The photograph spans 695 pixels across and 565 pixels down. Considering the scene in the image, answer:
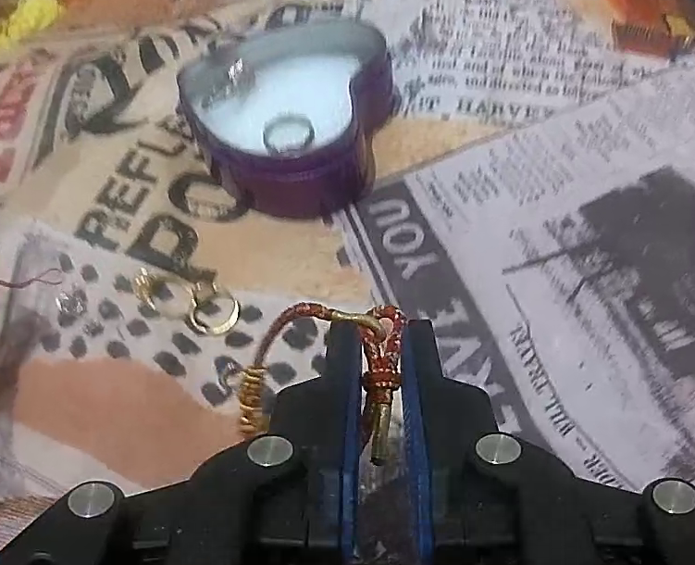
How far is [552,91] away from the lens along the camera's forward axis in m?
0.256

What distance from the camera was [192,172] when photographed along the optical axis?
257mm

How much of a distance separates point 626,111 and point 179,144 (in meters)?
0.218

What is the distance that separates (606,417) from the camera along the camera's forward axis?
161 millimetres

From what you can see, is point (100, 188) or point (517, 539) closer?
point (517, 539)

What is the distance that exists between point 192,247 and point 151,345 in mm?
52

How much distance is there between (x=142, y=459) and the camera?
16.1 cm

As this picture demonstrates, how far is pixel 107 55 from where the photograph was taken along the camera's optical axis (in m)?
0.334

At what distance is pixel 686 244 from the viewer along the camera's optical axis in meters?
0.190

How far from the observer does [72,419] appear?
0.555 ft

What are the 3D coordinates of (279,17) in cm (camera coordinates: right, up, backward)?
(-4.1, 15.1, -30.2)

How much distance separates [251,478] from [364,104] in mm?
193

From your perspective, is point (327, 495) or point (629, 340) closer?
point (327, 495)

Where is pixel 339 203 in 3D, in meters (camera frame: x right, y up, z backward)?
(-0.003, 0.032, -0.232)

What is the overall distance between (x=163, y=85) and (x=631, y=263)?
0.251 m

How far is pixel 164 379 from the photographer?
18.6 centimetres
